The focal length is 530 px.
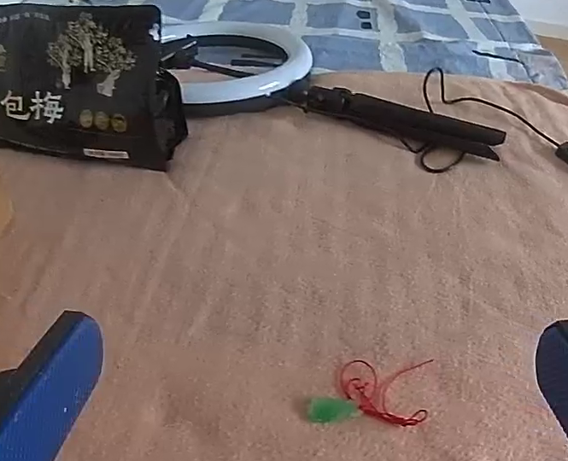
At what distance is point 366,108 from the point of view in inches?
20.55

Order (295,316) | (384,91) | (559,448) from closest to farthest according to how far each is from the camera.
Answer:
(559,448) < (295,316) < (384,91)

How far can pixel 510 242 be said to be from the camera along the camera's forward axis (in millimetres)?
410

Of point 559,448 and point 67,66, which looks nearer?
point 559,448

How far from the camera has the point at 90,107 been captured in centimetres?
45.7

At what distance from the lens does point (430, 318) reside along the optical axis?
0.36 metres

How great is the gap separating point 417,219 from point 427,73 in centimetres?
26.7

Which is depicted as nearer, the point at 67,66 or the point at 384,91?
the point at 67,66

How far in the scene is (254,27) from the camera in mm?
702

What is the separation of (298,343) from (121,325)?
0.12m

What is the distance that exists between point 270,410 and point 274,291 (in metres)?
0.10

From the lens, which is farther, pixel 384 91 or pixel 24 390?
pixel 384 91

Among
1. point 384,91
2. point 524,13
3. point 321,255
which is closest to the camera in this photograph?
point 321,255

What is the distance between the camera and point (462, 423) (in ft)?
0.97

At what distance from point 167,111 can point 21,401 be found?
0.41 meters

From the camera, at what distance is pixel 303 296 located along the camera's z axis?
0.37 metres

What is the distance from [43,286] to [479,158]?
41.5 centimetres

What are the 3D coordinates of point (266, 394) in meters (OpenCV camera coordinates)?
(-0.011, 0.102, 0.315)

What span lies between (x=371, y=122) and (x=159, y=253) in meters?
0.26

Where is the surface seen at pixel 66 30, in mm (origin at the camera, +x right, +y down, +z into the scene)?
(-202, -177, 427)

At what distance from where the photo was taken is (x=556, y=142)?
1.659 feet

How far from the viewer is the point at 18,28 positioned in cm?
43.7

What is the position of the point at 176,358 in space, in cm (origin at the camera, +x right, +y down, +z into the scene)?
(-7.0, 8.5, 33.4)
